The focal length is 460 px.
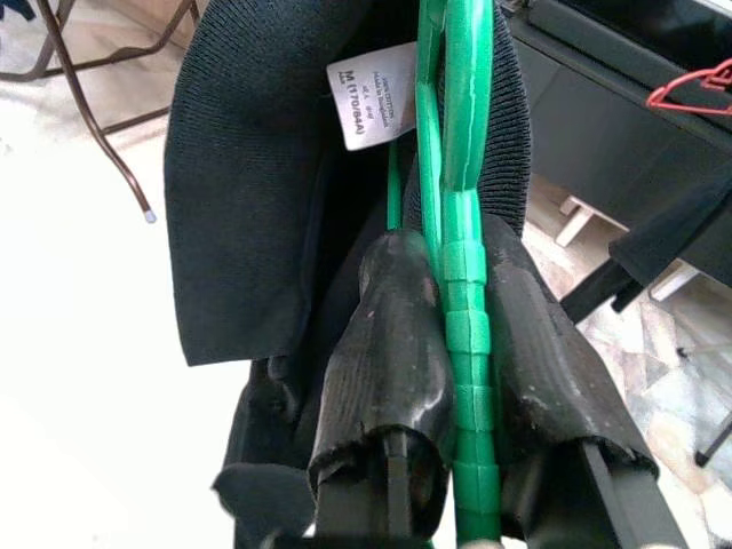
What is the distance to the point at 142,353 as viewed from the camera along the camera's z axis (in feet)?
2.759

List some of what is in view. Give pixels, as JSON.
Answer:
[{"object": "green hanger", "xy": [464, 228]}]

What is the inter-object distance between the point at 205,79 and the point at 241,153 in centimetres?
2.2

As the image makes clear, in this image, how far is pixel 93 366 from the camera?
79.7cm

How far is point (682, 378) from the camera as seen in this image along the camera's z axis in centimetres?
132.3

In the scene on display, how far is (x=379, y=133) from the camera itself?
0.126 m

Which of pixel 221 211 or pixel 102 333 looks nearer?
pixel 221 211

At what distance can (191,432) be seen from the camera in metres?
0.778

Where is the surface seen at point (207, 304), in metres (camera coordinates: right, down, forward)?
(-0.056, 0.013, 0.163)

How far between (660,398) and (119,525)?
4.185 ft

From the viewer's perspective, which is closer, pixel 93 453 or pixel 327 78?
pixel 327 78

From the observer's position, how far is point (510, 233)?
8.5cm

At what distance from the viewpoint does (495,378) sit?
0.062 m

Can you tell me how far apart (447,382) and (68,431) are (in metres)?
0.852

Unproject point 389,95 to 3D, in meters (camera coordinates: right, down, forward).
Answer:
(0.006, -0.045, 0.121)

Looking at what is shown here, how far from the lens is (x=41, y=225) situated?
94.5 cm

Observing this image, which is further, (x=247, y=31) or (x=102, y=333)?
(x=102, y=333)

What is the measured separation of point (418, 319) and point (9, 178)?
48.48 inches
